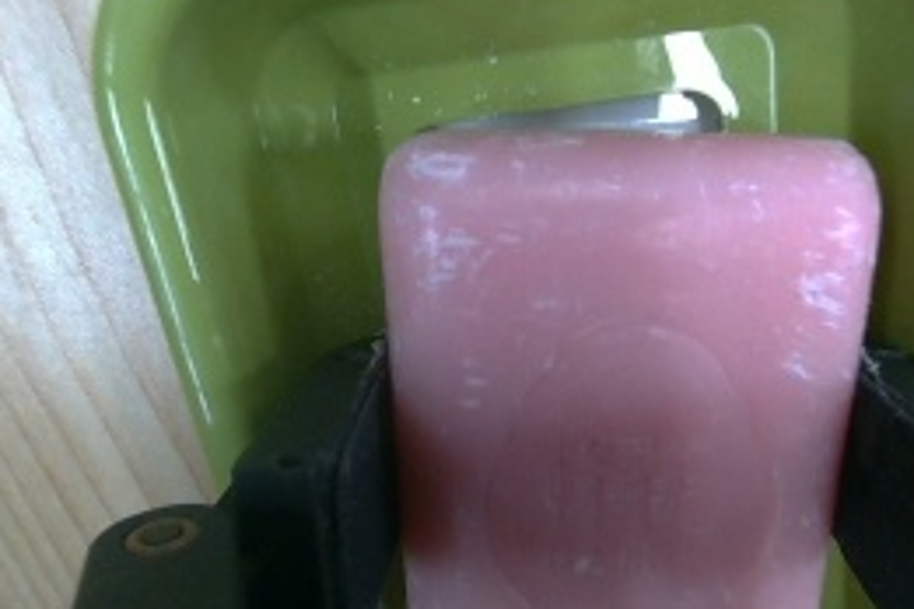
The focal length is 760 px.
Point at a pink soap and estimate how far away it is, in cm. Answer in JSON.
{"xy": [625, 271], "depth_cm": 7.3}
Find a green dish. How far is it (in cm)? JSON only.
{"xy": [281, 57], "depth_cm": 8.8}
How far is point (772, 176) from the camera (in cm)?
7.1
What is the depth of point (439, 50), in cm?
9.7
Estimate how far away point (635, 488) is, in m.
0.079
